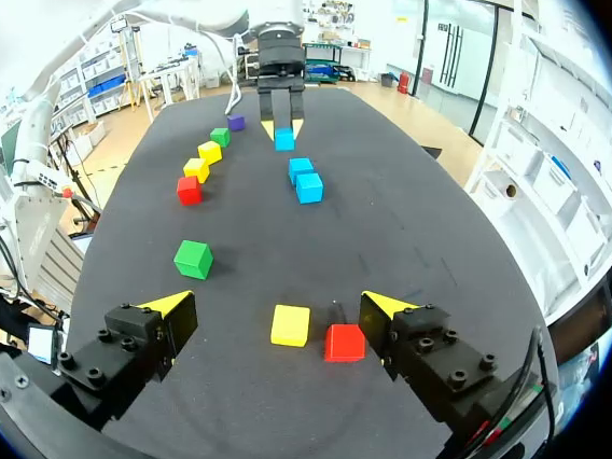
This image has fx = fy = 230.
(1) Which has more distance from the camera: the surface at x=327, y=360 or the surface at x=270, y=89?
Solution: surface at x=270, y=89
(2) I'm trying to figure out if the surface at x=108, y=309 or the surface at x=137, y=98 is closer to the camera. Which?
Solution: surface at x=108, y=309
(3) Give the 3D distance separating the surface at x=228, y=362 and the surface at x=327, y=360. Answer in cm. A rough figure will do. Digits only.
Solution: 9
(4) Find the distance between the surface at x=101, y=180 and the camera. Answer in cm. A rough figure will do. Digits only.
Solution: 145
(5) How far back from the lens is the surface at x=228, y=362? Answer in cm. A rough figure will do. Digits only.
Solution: 18
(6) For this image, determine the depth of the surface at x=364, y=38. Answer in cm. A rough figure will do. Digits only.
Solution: 327
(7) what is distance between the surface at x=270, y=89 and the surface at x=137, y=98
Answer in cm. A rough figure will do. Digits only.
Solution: 432
